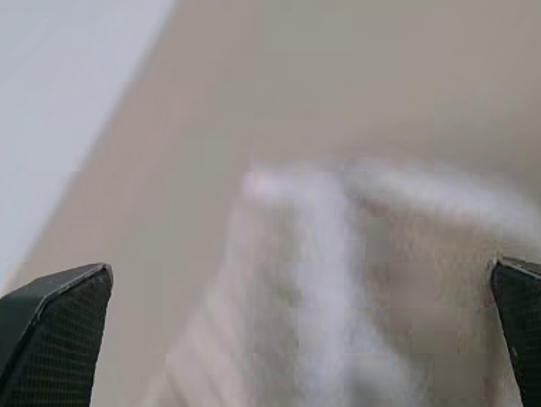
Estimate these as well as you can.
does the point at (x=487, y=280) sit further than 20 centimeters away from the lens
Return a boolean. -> False
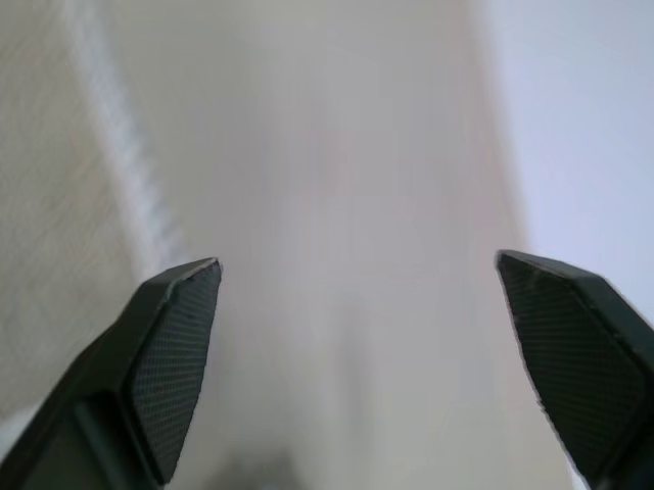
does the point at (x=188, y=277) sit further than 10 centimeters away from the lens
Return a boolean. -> False
